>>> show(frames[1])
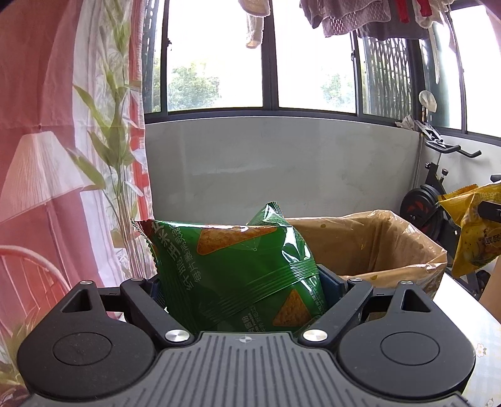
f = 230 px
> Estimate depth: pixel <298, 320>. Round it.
Approximately 9cm
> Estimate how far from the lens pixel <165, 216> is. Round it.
Approximately 151cm
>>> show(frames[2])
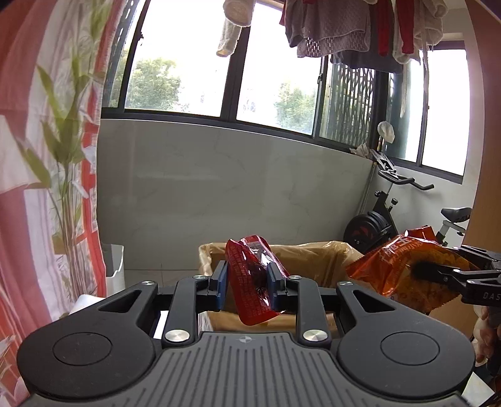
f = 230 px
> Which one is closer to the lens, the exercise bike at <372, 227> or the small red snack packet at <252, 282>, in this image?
The small red snack packet
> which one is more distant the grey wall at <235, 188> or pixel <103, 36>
The grey wall at <235, 188>
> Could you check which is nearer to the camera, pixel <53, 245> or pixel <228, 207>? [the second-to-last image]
Pixel <53, 245>
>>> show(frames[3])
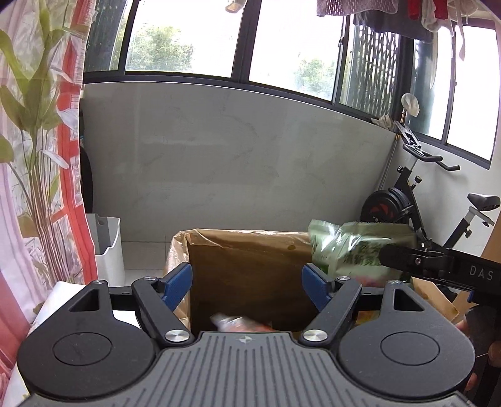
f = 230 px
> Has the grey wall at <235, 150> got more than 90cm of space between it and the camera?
Yep
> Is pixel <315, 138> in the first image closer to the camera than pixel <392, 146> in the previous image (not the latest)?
Yep
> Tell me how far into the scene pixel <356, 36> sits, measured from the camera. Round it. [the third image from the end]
Approximately 136cm
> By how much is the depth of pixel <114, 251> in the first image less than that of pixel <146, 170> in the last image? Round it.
72cm
